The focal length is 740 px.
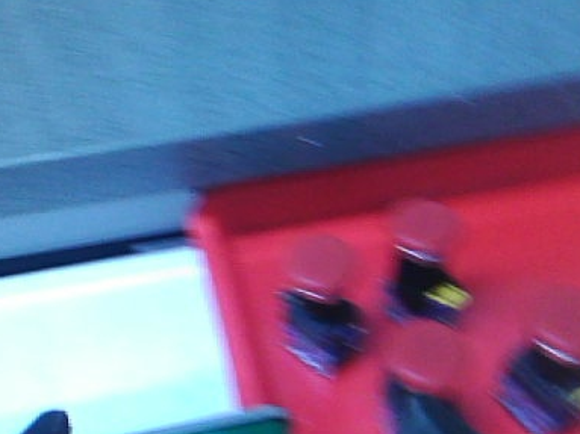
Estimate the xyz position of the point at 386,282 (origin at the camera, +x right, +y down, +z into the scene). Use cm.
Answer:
(5.8, 3.9, 45.0)

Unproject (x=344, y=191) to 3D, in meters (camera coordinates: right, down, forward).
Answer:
(0.035, -0.016, 0.485)

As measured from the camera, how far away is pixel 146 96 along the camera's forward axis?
448 mm

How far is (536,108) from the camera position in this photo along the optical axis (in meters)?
0.470

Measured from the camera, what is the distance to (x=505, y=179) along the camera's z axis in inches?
20.05

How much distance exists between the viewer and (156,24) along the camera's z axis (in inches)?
19.99

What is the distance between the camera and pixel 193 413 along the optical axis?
402mm

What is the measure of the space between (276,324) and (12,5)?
300 millimetres

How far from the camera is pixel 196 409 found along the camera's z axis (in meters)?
0.404

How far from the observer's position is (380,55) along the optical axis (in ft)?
1.572

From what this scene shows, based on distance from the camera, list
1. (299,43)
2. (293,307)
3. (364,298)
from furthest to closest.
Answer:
(299,43) → (364,298) → (293,307)

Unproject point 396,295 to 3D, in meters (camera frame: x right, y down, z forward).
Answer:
(0.060, 0.045, 0.425)

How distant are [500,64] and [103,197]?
0.251m

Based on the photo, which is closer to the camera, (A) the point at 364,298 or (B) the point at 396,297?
(B) the point at 396,297

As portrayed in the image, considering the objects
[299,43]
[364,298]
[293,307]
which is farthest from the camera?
[299,43]

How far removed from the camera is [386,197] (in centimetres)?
49.7

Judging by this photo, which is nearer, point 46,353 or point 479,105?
point 46,353

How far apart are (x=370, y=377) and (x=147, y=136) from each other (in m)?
0.184

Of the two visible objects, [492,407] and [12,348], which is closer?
[492,407]

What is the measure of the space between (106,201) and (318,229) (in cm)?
14.2

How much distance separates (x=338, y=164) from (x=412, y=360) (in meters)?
0.161

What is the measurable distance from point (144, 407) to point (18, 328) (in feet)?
0.325

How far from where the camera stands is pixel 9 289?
460mm
